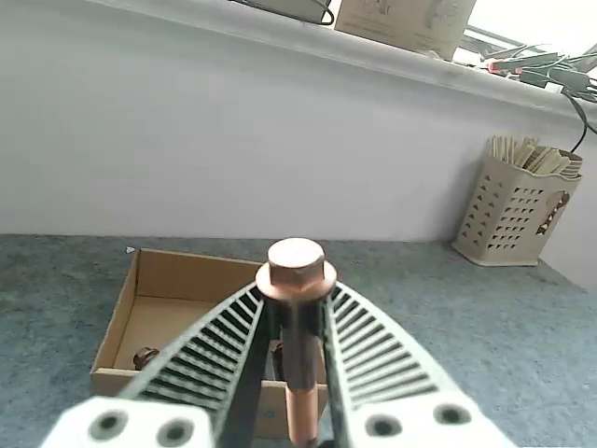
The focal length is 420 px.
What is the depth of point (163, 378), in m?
0.088
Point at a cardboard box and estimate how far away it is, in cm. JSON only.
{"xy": [417, 25], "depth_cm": 49.8}
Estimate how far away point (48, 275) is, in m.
0.404
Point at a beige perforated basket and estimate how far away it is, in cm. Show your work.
Location: (517, 205)
Edges: (495, 265), (531, 173)
Apparent size = √((531 − 495)² + (265 − 173)²) = 99 px
Actual size ≈ 15.1 cm
Depth = focal length × actual size / apparent size = 420 × 15.1 / 99 = 64.1 cm
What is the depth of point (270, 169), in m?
0.519
